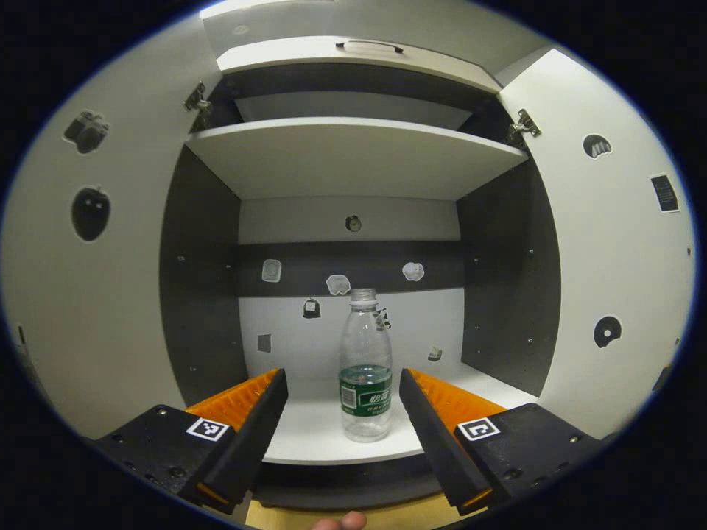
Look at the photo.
Pixel (311, 389) is farther from the camera than pixel (381, 413) by 17.5 centimeters.
From where the picture was taken, pixel (533, 198) is about 26.7 centimeters away.
From the lens, pixel (248, 413) is about 8.5 centimeters away.
